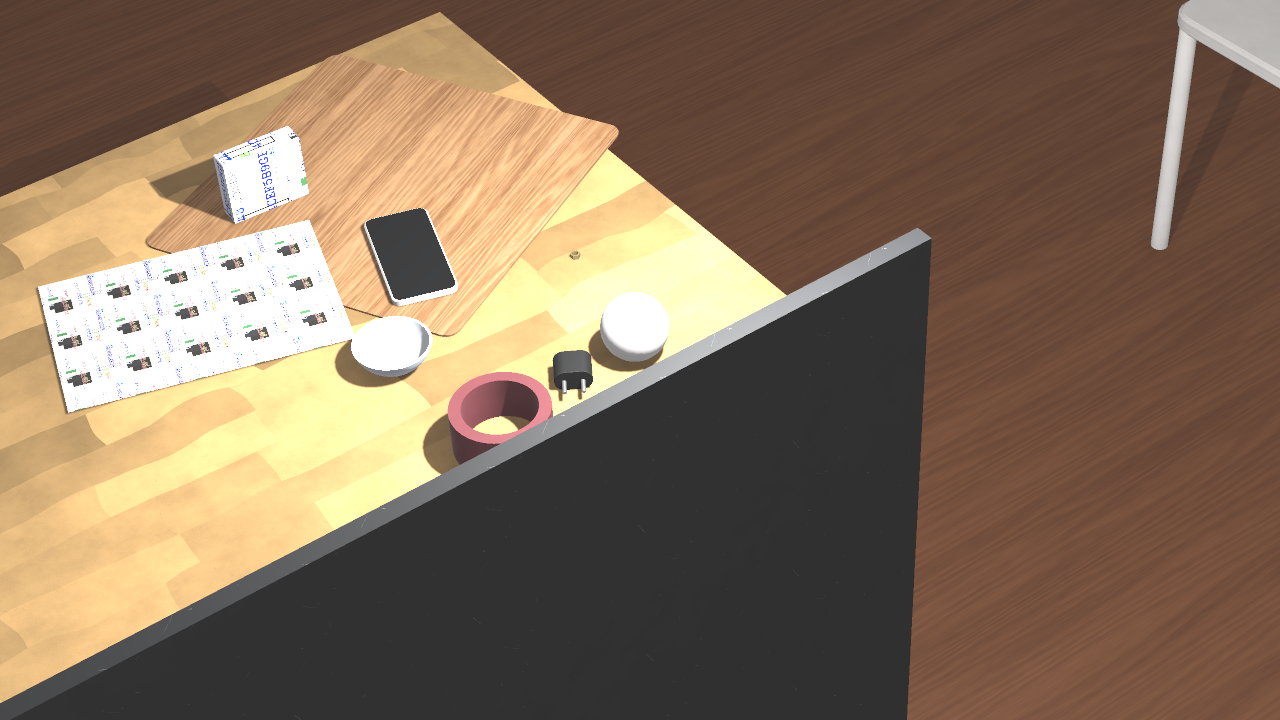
nearest pick (the point at (730, 399), the point at (371, 247)) ... point at (730, 399)
the box located at (261, 174) depth estimate (m) ... 2.50
depth to the point at (126, 327) (m) ... 2.39
the plug located at (572, 370) camera range (m) ... 2.28
the point at (256, 186) distance from viewpoint (m) ... 2.50
the point at (840, 38) to the point at (371, 247) straight line (m) ... 2.02
